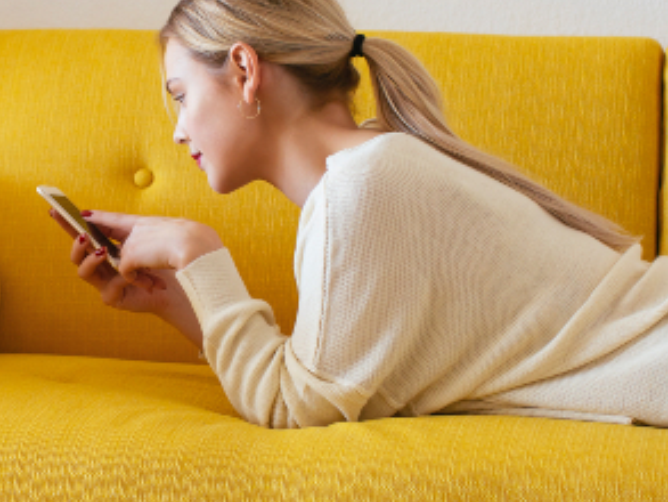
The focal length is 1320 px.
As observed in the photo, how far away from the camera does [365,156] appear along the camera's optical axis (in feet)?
4.20

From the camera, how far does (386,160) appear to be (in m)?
1.28

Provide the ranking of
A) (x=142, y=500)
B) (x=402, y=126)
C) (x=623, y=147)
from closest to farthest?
(x=142, y=500) < (x=402, y=126) < (x=623, y=147)

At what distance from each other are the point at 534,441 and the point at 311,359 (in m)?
0.22

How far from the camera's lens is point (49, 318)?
178 cm

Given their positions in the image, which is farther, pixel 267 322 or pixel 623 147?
pixel 623 147

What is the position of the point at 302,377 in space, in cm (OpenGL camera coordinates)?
(-3, -12, -129)

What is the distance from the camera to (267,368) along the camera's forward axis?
1.31 m

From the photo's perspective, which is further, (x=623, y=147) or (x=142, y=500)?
(x=623, y=147)

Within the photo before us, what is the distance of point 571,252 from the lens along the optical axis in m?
1.38

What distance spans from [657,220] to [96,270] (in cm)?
75

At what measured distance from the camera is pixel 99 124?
1.82 metres

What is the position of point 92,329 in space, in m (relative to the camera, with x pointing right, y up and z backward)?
(-0.33, -0.11, -1.77)

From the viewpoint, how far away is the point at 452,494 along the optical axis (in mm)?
1166

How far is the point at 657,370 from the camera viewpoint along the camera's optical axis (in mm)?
1325

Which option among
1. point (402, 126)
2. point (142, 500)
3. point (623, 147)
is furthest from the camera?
point (623, 147)

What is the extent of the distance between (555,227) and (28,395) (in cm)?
57

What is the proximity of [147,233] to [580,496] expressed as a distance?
537mm

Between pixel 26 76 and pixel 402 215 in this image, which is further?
pixel 26 76

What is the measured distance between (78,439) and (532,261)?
0.48 m

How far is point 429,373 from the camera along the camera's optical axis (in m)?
1.32

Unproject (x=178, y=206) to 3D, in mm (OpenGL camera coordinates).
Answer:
(-211, 61, -1787)

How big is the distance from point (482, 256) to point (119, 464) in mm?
409
